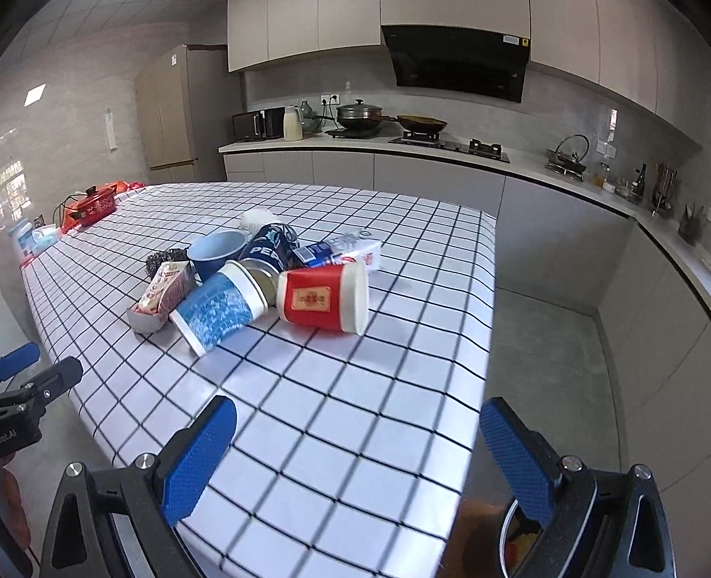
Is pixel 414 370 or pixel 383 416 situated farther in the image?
pixel 414 370

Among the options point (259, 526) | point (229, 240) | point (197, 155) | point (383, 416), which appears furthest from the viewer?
point (197, 155)

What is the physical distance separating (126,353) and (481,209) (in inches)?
66.81

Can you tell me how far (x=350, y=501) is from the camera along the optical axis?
0.519ft

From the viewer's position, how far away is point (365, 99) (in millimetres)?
1901

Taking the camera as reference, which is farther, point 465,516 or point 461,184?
point 461,184

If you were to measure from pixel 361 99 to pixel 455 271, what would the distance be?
2089mm

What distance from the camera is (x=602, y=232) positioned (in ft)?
4.023

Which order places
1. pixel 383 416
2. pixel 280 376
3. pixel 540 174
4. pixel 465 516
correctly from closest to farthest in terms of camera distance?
pixel 383 416
pixel 280 376
pixel 465 516
pixel 540 174

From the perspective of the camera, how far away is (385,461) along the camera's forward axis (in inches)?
7.18

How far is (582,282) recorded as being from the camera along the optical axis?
4.732ft

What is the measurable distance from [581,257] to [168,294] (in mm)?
1914

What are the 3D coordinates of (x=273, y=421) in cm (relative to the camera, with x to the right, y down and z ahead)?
(-6.5, 10.4, 20.9)

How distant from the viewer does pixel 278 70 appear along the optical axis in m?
1.954

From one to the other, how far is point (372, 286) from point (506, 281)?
1.656m

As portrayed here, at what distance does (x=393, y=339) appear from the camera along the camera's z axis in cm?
28.1

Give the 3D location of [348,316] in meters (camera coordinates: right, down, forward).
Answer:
(-0.007, 0.024, 0.258)

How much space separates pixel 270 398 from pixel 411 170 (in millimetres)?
1606

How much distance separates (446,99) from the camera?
5.488 ft

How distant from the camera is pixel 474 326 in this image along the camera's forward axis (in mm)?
298

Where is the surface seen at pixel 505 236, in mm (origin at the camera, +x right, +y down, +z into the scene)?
(879, -324, 1558)

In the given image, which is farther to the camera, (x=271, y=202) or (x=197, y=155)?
(x=197, y=155)

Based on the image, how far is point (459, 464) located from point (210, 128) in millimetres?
2608
